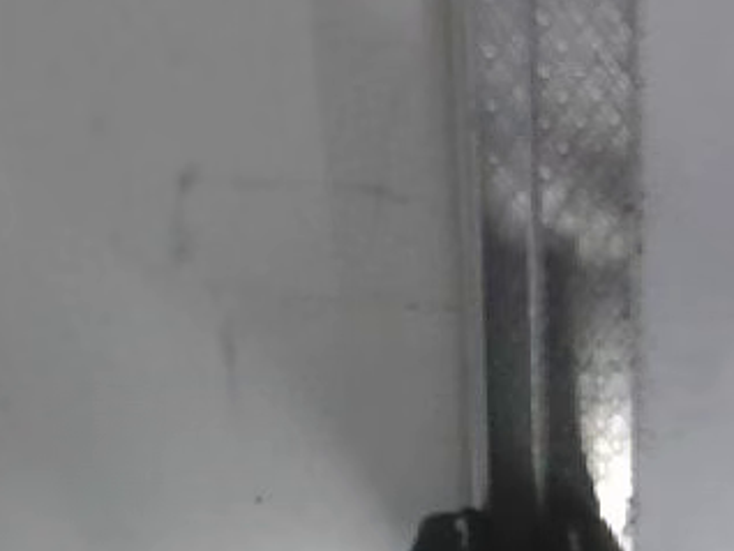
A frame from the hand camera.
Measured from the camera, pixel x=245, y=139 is 12 cm away.
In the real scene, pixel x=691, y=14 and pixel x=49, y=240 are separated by 7 cm, point to point.
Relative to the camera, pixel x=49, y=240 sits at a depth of 12 cm.
